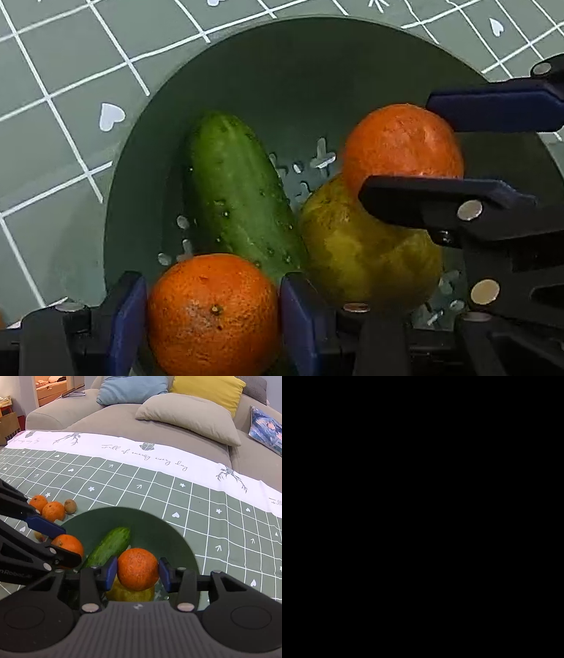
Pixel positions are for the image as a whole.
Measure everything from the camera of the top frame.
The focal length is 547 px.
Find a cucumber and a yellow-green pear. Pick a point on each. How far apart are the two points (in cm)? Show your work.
Cucumber: pixel (239, 195), depth ≈ 20.9 cm
Yellow-green pear: pixel (363, 253), depth ≈ 20.3 cm
Offset across the image ≈ 5.3 cm
Depth offset = 20.9 − 20.3 = 0.6 cm
Distance = √(offset across the image² + depth offset²) = √(5.3² + 0.6²) = 5.3 cm
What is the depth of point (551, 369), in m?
0.072
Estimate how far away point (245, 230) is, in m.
0.204
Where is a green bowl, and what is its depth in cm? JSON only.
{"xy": [290, 63], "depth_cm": 23.4}
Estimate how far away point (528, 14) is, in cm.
38.3
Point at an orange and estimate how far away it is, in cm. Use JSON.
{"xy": [213, 319], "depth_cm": 13.9}
